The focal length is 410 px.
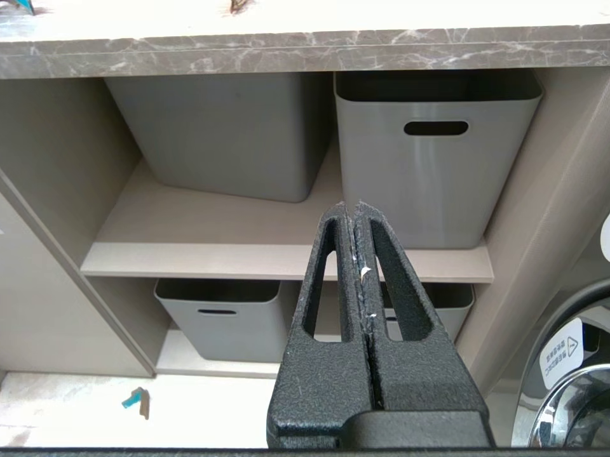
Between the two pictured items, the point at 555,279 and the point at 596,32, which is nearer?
the point at 596,32

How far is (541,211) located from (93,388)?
108.3 cm

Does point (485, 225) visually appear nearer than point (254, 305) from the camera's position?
Yes

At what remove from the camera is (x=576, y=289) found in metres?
0.452

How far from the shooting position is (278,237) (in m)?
0.769

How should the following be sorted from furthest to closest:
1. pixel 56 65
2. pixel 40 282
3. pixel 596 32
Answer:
pixel 40 282 > pixel 56 65 > pixel 596 32

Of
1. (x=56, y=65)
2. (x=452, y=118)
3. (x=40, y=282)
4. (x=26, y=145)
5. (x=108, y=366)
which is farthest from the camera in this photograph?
(x=108, y=366)

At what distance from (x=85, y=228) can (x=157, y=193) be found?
162 mm

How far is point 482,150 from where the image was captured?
1.773ft

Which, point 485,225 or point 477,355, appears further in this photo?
point 477,355

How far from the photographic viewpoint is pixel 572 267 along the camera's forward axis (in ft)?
1.509

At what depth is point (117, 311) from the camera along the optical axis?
34.01 inches

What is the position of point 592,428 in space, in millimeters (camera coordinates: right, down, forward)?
(317, 221, 441)

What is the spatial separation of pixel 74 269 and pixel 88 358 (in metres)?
0.364

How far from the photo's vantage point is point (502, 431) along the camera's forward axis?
24.54 inches

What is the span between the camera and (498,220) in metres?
0.647

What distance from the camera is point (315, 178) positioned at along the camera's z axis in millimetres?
850

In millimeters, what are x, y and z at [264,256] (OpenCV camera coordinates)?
(-71, 49, 741)

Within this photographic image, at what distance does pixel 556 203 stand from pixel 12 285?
2.934 ft

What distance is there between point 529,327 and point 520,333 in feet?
0.102

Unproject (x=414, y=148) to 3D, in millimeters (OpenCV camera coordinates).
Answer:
(145, -107, 541)

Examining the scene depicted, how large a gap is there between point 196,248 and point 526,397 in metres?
0.573

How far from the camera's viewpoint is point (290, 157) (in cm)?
72.6
